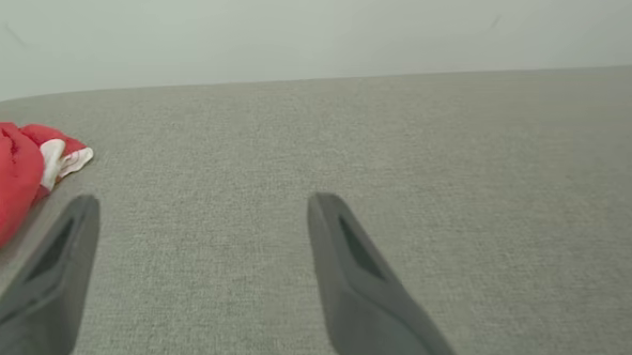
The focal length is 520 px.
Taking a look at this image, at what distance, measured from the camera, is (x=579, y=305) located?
0.25 m

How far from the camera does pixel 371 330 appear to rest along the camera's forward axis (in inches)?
3.28

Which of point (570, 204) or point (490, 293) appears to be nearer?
point (490, 293)

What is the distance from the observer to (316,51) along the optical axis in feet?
2.15

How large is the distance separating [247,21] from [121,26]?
15.4cm

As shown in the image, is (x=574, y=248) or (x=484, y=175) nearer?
(x=574, y=248)

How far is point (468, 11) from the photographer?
0.65 meters

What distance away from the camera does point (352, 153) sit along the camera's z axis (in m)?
0.35

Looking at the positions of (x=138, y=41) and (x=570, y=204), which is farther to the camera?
(x=138, y=41)

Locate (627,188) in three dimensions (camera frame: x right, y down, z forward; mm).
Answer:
(163, 7, 317)

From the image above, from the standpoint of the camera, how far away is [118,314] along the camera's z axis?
0.752ft

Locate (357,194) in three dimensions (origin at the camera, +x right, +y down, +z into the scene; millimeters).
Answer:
(23, 9, 308)

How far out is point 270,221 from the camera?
285 mm

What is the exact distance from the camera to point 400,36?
0.66 m

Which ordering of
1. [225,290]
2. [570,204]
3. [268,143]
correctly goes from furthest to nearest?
1. [268,143]
2. [570,204]
3. [225,290]

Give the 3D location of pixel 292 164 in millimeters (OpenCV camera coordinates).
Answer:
(-15, -8, 336)

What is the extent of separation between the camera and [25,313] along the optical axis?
6.9 centimetres

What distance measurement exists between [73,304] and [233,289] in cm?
16.9

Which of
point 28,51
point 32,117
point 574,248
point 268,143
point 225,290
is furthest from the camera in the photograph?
point 28,51

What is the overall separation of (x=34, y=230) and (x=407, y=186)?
0.708 ft

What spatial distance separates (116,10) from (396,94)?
0.37 meters

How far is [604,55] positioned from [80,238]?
728 millimetres

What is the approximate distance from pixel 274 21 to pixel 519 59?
29.3cm
